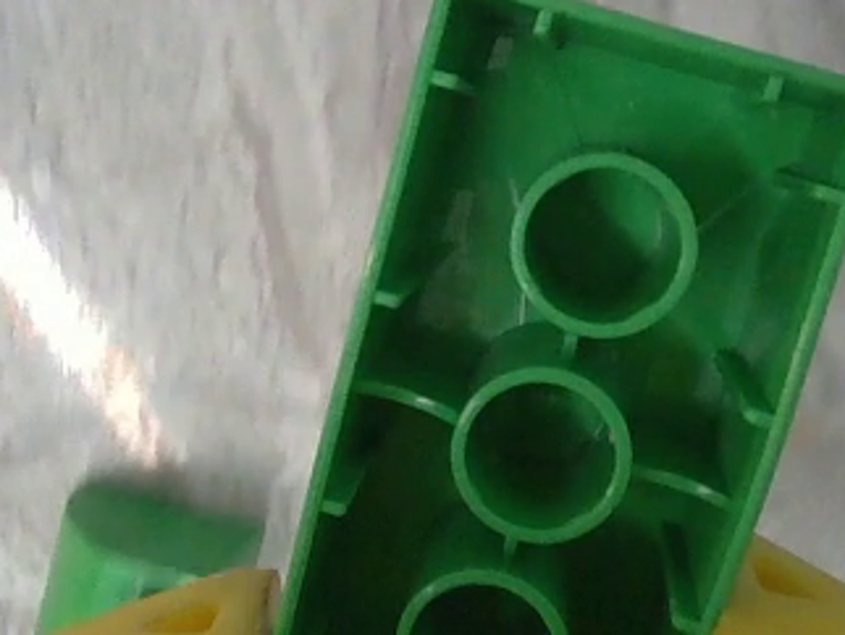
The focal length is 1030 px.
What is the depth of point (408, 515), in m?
0.085
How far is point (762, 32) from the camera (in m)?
0.163
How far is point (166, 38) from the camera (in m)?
0.171
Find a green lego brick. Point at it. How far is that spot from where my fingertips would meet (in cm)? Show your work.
Where the fingertips would meet: pixel (453, 609), depth ≈ 9.3 cm
Green lego brick: pixel (623, 205), depth ≈ 7.9 cm
Forward = object depth − fingertip depth = 7.9 − 9.3 = -1.4 cm
Right of the fingertips ≈ 1.3 cm
Down from the fingertips ≈ -3.7 cm
Straight-line distance = √(forward² + right² + down²) = √((-1.4)² + 1.3² + (-3.7)²) = 4.2 cm
